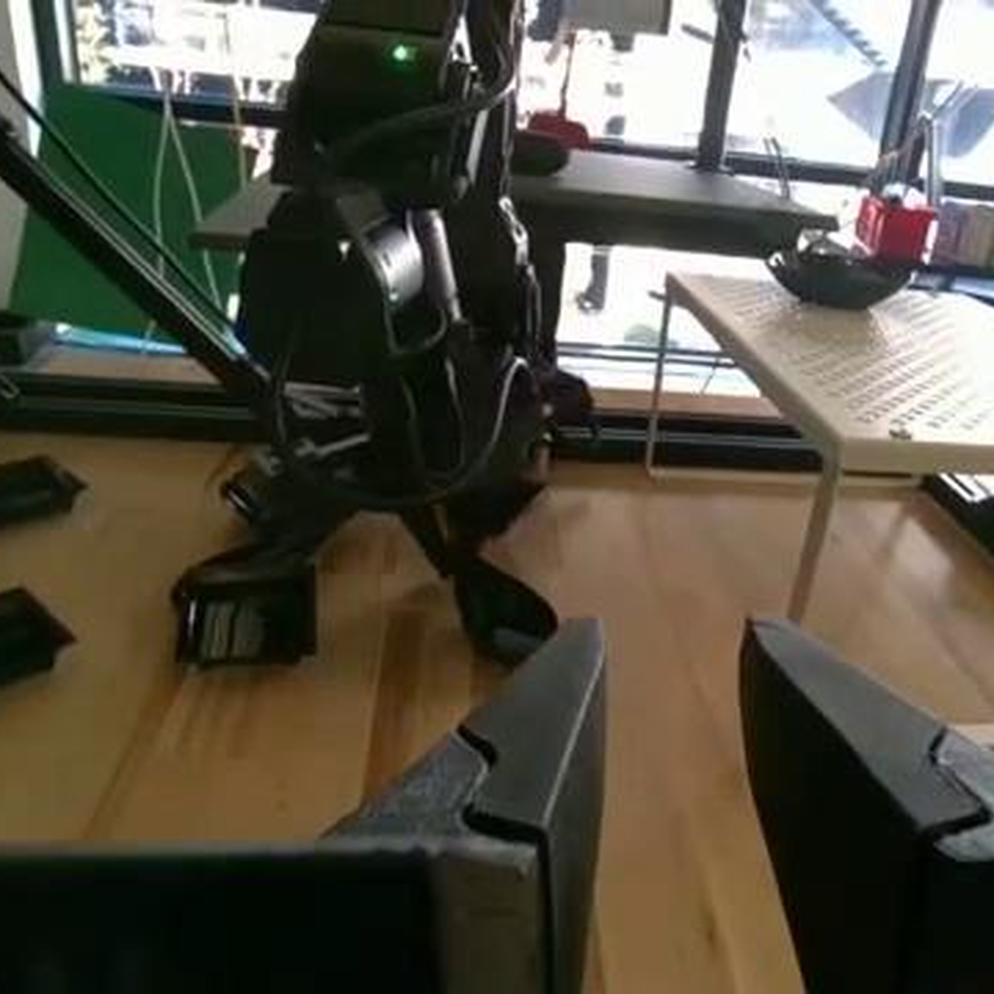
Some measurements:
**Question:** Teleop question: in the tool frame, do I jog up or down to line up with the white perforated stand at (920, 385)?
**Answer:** Down.

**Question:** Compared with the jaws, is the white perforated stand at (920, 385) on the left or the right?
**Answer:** Right.

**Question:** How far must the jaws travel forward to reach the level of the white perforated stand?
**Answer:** Approximately 0.324m.

